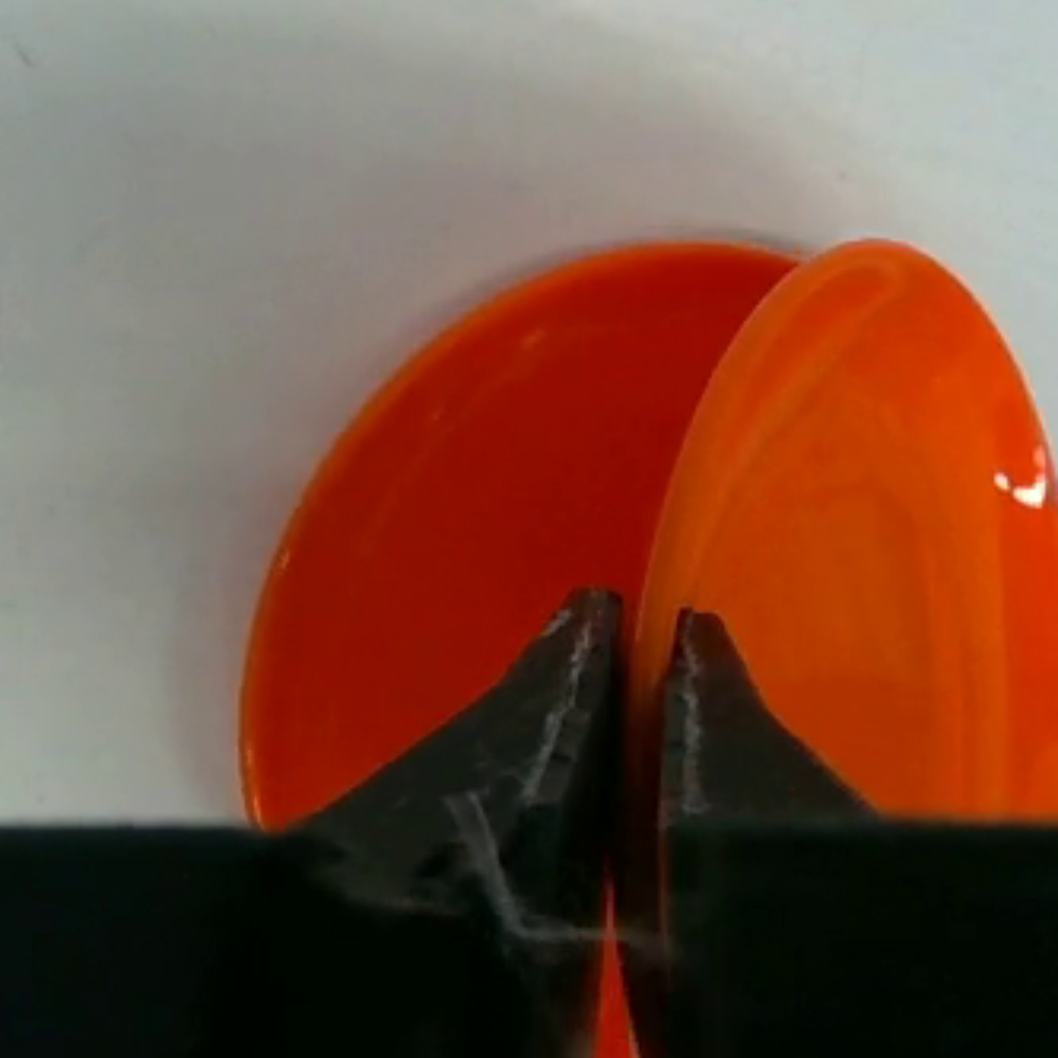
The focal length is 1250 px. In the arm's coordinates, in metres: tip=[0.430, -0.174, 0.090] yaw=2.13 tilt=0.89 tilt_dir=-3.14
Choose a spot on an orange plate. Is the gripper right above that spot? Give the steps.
Orange plate: pixel (490, 484)
Spot straight below the gripper: (464, 552)
Offset right in the picture: about 0.004 m
Offset up in the picture: about 0.010 m
Picture right, in the arm's axes = (cos(yaw), sin(yaw)) = (cos(2.13), sin(2.13)) = (-0.531, 0.848)
Picture up, in the arm's axes = (-sin(yaw), cos(yaw)) = (-0.848, -0.531)
Move = offset right * picture right + offset up * picture up = 0.004 * (-0.531, 0.848) + 0.010 * (-0.848, -0.531) = (-0.011, -0.002) m
Target = tip + move = (0.430, -0.174) + (-0.011, -0.002) = (0.419, -0.176) m
Distance to move = sqrt((-0.011)^2 + (-0.002)^2) = 0.011 m
Lined up (within 0.02 m)? 0.011 < 0.02, so yes
